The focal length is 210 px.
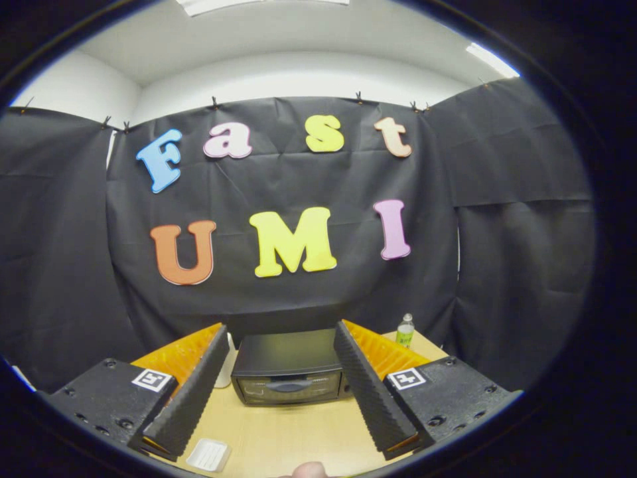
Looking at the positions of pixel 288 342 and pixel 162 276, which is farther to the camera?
pixel 162 276

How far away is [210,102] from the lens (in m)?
0.867

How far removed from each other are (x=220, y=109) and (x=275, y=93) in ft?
1.128

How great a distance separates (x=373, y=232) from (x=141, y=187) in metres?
1.150

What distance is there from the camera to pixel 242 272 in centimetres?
82.9

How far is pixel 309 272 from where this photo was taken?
0.897 m

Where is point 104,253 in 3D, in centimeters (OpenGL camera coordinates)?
(-95.0, -7.5, -58.7)

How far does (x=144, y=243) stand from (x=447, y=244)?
5.041 ft

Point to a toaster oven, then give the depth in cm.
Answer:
(289,375), 39.7 cm

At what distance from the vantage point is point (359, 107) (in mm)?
1049

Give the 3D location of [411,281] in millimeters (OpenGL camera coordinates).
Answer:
(477, -237, -992)

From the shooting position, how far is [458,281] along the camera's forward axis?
1018 millimetres

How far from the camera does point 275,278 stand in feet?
2.830

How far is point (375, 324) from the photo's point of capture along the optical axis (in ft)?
3.090

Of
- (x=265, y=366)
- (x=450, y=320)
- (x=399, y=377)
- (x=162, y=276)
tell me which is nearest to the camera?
(x=399, y=377)

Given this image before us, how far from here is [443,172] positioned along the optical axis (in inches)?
41.55

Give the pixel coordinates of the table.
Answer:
(276, 431)

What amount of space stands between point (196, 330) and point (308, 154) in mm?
1070
